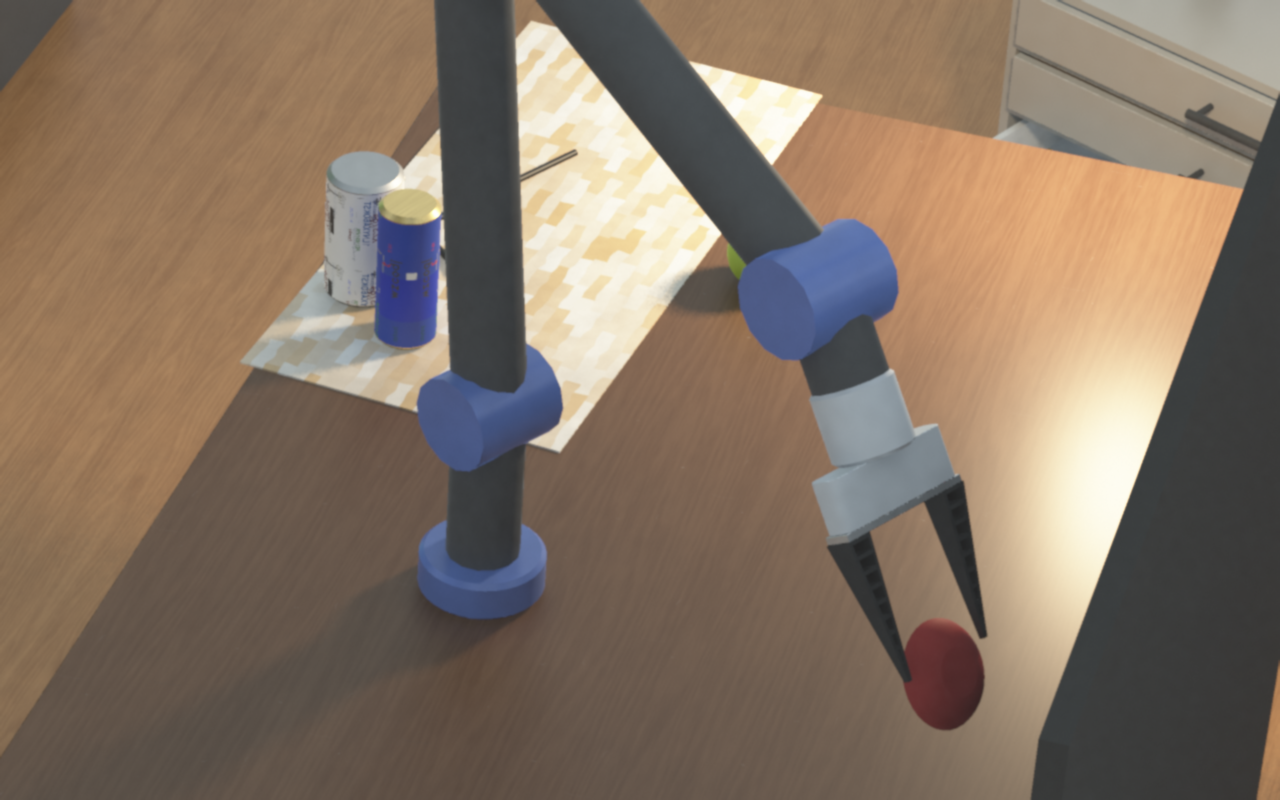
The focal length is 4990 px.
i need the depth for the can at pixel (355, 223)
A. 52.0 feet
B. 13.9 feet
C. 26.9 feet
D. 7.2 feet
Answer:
B.
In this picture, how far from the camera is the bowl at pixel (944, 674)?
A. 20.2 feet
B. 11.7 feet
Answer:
B.
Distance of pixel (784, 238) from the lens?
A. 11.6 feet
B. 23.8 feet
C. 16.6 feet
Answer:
A.
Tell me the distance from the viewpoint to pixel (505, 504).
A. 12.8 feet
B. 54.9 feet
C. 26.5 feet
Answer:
A.
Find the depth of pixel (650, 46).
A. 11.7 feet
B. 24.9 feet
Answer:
A.
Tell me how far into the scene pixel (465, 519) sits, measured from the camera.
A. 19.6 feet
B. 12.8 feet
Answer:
B.
